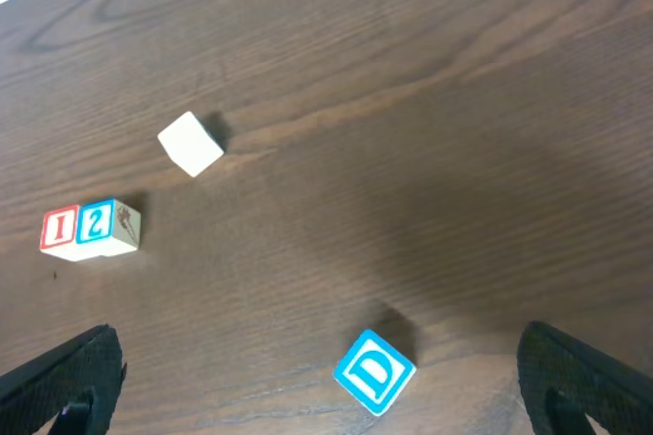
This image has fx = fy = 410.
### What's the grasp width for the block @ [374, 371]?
0.030 m.

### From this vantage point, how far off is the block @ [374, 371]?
0.199 m.

